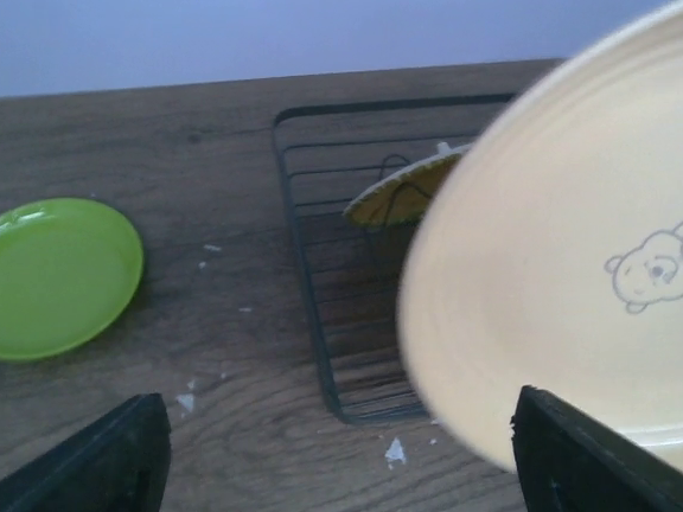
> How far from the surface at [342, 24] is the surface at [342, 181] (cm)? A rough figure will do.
19 centimetres
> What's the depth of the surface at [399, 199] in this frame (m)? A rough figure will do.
0.39 metres
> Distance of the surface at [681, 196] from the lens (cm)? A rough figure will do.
15 centimetres
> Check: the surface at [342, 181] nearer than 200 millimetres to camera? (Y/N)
N
